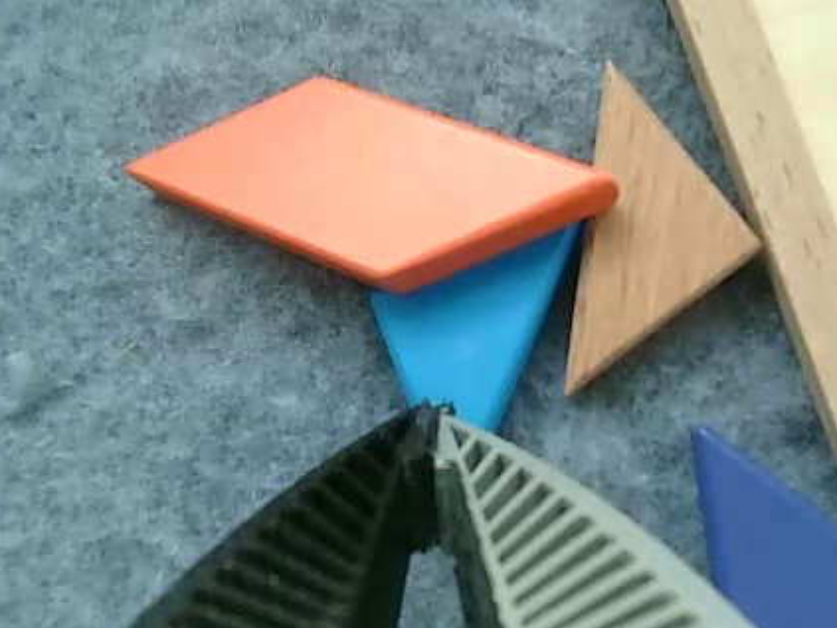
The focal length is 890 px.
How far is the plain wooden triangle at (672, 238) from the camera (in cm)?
11.8
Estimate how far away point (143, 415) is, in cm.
14.0
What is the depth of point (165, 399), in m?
0.139
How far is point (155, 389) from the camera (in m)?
0.140
